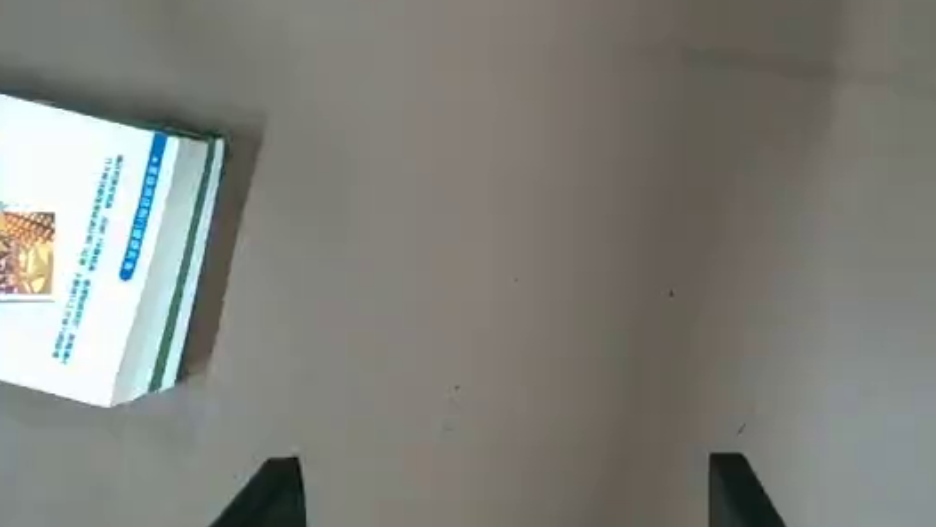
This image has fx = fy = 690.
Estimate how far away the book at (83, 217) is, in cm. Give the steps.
Physical size ~ 16.7 cm
Endpoints: (49, 392), (102, 120)
Size in the image = sqrt((102 - 49)**2 + (392 - 120)**2) = 277 px
Distance = focal length * physical size / size in the image = 690 * 16.7 / 277 = 41.6 cm
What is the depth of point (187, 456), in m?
0.46
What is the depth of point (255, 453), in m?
0.46
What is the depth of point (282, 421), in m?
0.46
